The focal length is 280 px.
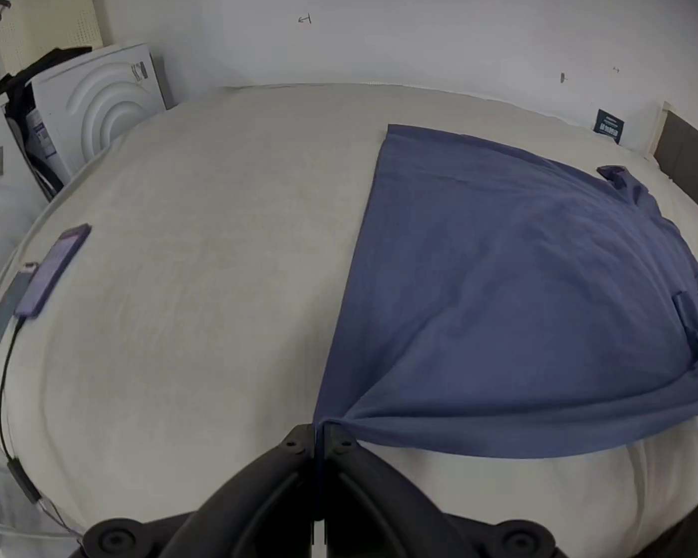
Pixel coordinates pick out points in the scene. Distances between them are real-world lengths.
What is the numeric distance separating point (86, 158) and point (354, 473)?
1018 mm

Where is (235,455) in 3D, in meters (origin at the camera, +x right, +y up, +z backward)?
(-0.071, -0.113, -0.148)

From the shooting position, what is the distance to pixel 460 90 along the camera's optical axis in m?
0.888

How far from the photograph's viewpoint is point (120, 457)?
0.438 feet

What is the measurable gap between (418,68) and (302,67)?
0.434 m

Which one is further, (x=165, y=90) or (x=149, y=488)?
(x=165, y=90)

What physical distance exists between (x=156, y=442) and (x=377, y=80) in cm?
119.1

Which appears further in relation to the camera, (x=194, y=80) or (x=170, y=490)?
(x=194, y=80)

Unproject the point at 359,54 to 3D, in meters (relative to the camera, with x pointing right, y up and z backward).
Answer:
(0.062, 0.831, -0.849)

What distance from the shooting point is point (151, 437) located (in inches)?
5.84

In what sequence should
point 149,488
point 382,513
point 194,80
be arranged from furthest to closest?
point 194,80
point 149,488
point 382,513

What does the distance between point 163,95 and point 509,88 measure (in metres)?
1.471

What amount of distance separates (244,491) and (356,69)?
1194mm

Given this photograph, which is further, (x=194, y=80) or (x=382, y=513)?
(x=194, y=80)

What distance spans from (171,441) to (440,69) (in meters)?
1.225

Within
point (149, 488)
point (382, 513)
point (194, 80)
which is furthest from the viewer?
point (194, 80)

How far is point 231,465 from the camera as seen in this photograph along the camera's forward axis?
0.143 m

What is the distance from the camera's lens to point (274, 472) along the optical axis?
0.213 ft

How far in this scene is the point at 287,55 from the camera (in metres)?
0.865

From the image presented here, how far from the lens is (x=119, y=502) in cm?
11.1

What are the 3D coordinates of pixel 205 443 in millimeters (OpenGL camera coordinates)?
(-94, -109, -151)

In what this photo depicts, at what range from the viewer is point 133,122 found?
72.8 centimetres

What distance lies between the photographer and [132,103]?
697 mm
